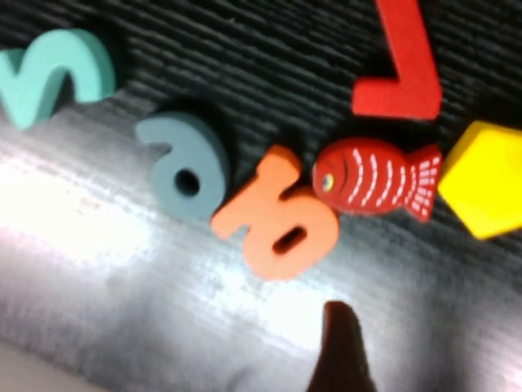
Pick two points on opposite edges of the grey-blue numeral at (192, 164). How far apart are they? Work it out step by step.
Real span ≈ 3.0 cm
Edges: (149, 178), (227, 154)
Span in the image = √((227 − 149)² + (178 − 154)²) = 82 px
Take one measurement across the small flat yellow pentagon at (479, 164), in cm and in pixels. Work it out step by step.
Real span ≈ 3.8 cm
Edges: (479, 121), (479, 238)
Span in the image = 238 − 121 = 117 px
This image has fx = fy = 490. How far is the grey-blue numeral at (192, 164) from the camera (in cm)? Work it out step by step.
Depth = focal length × real span ÷ span in the image = 490 × 3.0 ÷ 82 = 17.9 cm
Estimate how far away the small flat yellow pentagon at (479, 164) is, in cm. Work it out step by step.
Depth = focal length × real span ÷ span in the image = 490 × 3.8 ÷ 117 = 15.9 cm
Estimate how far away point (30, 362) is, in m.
0.230
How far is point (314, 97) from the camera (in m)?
0.165
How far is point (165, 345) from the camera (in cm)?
21.5
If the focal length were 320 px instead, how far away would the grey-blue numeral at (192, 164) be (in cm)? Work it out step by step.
Depth = focal length × real span ÷ span in the image = 320 × 3.0 ÷ 82 = 11.7 cm
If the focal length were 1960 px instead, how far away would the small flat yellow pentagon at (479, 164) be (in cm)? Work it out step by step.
Depth = focal length × real span ÷ span in the image = 1960 × 3.8 ÷ 117 = 63.7 cm
